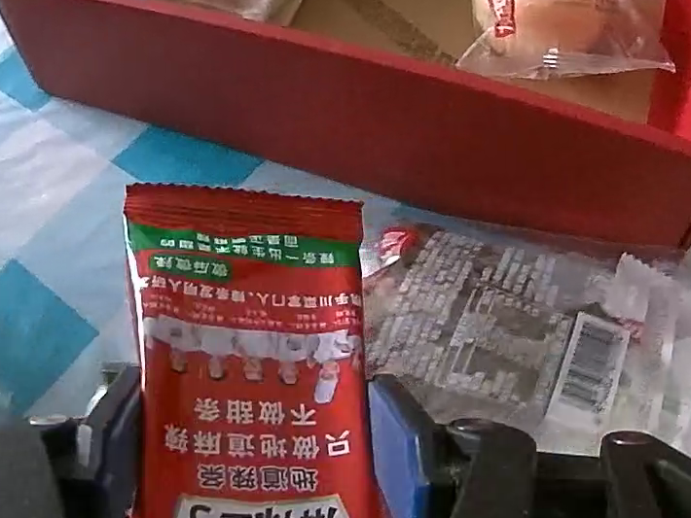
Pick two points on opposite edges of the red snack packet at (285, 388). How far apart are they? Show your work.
Physical size ≈ 3.8 cm
Edges: (141, 387), (365, 389)
Apparent size = √((365 - 141)² + (389 - 387)²) = 224 px
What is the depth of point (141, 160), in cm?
29.1
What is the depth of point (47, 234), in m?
0.28
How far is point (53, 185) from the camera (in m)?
0.29
